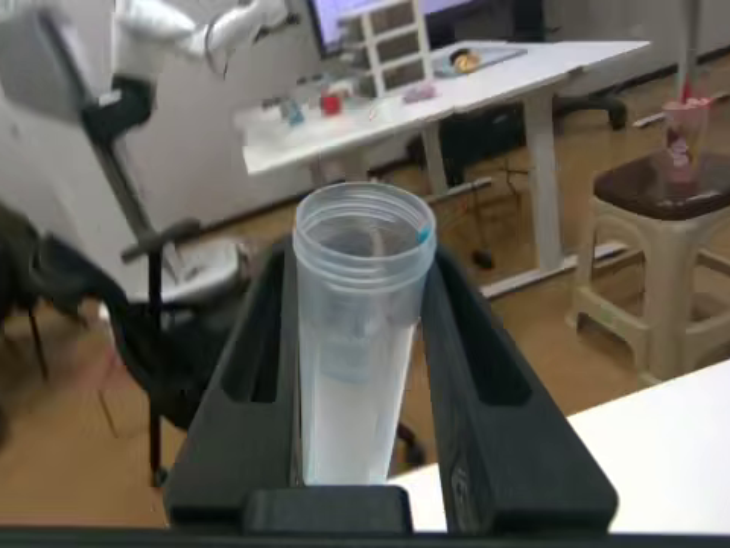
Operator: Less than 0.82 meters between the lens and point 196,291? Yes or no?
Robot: No.
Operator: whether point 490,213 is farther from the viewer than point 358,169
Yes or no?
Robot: Yes.
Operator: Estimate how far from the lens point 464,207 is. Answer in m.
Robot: 2.48 meters.
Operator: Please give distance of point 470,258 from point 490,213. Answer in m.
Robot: 0.39 meters.
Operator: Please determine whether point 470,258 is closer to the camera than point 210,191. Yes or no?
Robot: Yes.
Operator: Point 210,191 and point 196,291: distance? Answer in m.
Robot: 1.43 meters.
